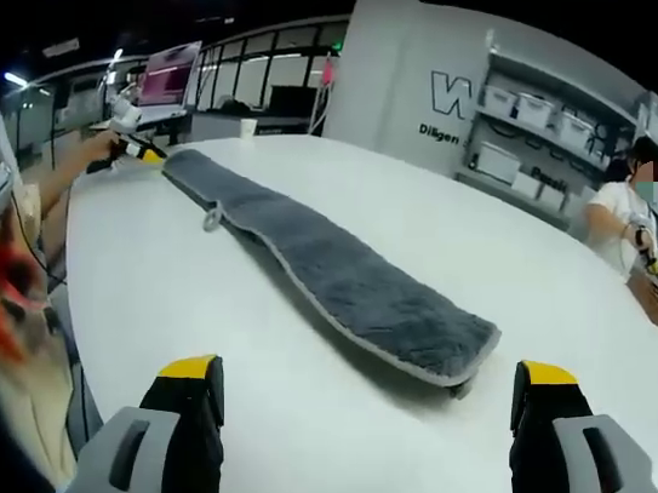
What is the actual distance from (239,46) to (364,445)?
620.4cm

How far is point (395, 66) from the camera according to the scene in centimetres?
218.3

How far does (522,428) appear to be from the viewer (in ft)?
0.17

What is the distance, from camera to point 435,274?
12.93 inches

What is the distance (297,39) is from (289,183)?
435.1cm

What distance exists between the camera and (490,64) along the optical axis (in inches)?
64.73

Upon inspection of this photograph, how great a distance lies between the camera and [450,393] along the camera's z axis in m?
0.17

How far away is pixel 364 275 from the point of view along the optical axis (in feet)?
0.89

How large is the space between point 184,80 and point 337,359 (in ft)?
2.93

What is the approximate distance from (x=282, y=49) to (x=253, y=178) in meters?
4.50

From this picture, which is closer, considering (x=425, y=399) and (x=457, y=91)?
(x=425, y=399)

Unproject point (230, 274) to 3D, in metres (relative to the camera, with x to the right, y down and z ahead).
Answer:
(-0.109, 0.030, 0.267)

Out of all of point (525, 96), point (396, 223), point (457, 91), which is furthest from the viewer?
point (457, 91)

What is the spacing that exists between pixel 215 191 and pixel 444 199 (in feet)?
1.92

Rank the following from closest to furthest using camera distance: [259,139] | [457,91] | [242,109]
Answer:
[259,139] → [457,91] → [242,109]

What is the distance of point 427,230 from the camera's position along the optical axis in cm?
45.2

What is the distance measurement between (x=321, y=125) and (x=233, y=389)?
10.346ft

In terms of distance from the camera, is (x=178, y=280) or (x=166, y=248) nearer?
(x=178, y=280)

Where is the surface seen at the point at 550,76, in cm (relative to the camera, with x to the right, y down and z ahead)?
(171.0, -139.9, 110.9)

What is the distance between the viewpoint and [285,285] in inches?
10.52

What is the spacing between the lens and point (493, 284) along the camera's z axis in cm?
32.6

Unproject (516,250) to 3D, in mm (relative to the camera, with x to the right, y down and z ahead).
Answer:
(411, 8, 455)

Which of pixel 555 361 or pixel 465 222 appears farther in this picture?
pixel 465 222
